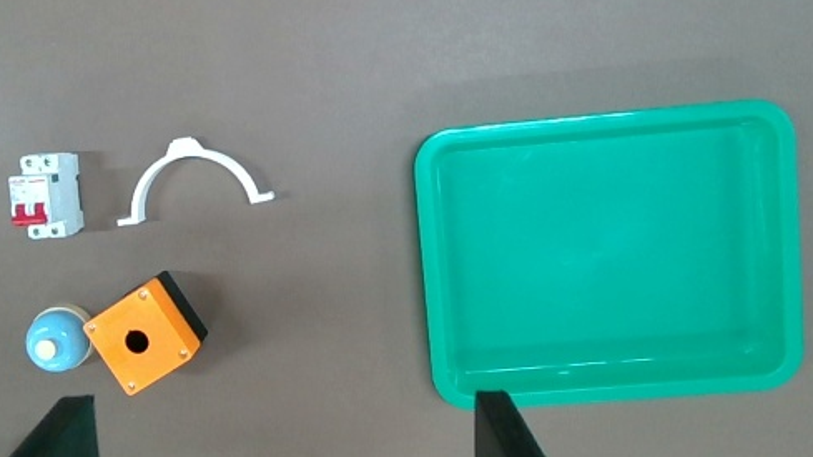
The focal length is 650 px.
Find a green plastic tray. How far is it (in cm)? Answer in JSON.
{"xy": [610, 255], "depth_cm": 60.3}
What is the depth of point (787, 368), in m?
0.577
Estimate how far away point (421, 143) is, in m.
0.607
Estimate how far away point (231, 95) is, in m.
0.614
